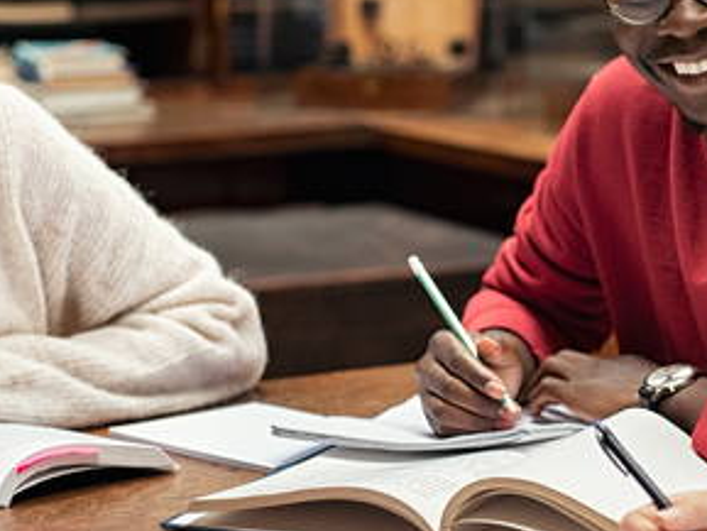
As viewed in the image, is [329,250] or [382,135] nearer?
[329,250]

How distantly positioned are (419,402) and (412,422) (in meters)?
0.09

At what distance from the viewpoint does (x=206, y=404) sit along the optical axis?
83.6 inches

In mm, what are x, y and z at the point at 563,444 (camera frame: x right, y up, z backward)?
(172, -147, -1595)

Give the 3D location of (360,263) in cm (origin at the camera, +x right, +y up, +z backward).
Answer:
(1, 0, -363)

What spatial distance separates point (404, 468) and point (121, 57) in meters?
2.98

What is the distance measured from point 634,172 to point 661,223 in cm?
7

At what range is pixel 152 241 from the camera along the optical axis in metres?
2.27

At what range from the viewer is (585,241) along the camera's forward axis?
2184 mm

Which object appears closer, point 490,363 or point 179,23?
point 490,363

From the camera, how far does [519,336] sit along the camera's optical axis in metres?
2.11

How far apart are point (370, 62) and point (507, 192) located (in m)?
0.69

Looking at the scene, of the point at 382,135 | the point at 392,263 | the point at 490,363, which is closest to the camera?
the point at 490,363

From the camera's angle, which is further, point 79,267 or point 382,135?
point 382,135

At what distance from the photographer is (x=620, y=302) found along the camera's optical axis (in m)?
2.14

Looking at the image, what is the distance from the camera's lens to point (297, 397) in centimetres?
215

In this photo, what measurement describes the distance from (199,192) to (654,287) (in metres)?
2.44

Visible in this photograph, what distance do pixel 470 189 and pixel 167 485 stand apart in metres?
2.55

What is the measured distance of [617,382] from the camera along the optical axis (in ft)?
6.17

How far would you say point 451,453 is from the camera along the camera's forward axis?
5.71ft

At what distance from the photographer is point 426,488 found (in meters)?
1.59

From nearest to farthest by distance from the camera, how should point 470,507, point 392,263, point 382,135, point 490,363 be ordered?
point 470,507 < point 490,363 < point 392,263 < point 382,135

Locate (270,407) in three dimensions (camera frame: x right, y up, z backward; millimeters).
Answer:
(-87, -151, -2096)
